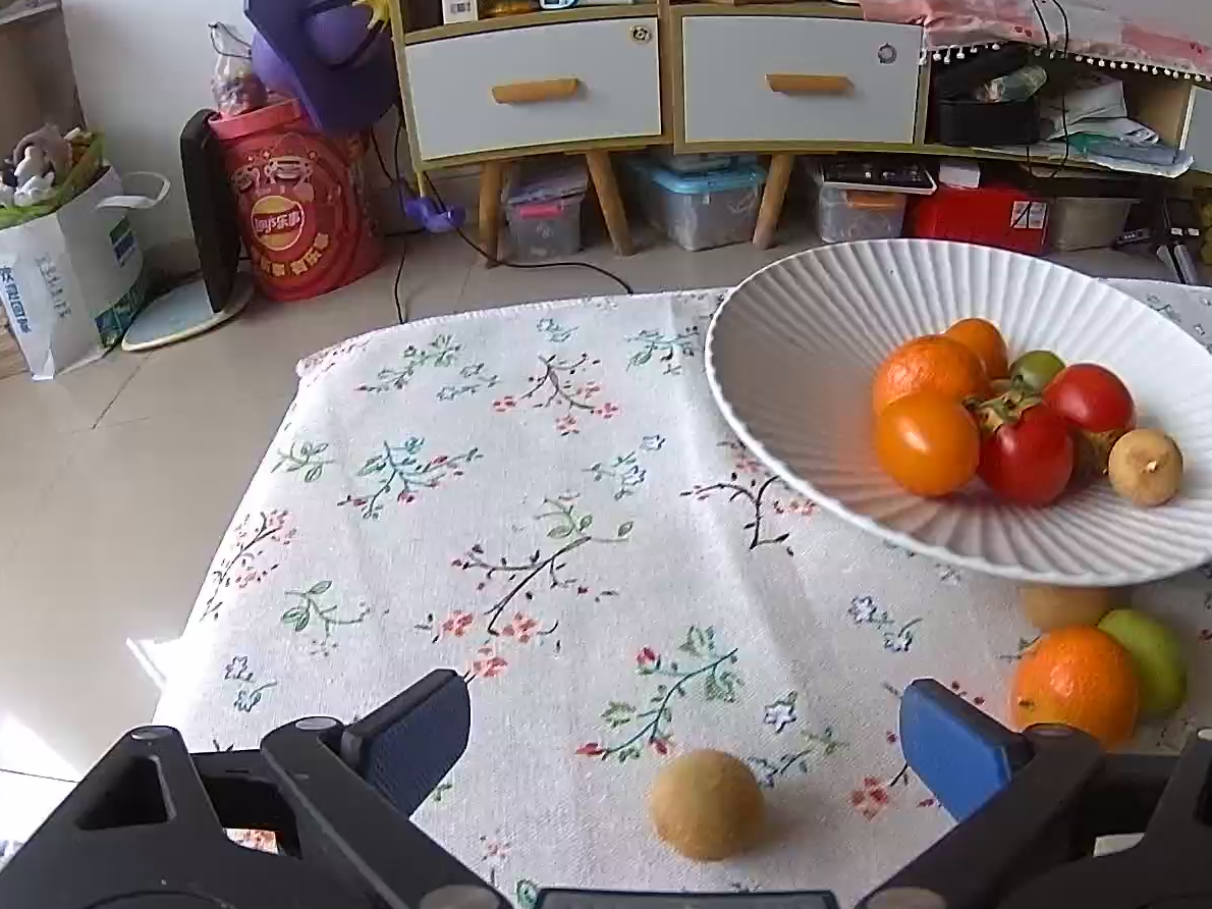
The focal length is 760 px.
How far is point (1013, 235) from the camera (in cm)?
114.1
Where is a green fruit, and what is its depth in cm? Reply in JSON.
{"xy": [1157, 656], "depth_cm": 17.5}
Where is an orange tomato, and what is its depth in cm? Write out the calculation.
Location: (925, 435)
Endpoints: (904, 396), (952, 491)
Apparent size = √((952 − 904)² + (491 − 396)²) = 106 px
True size ≈ 3.2 cm
Distance = focal length × true size ÷ apparent size = 760 × 3.2 ÷ 106 = 22.9 cm
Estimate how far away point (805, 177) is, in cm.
115.7
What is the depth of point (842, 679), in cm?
20.5
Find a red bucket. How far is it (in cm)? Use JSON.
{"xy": [297, 182], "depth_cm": 99.3}
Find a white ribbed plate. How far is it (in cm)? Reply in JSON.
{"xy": [801, 338], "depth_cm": 28.2}
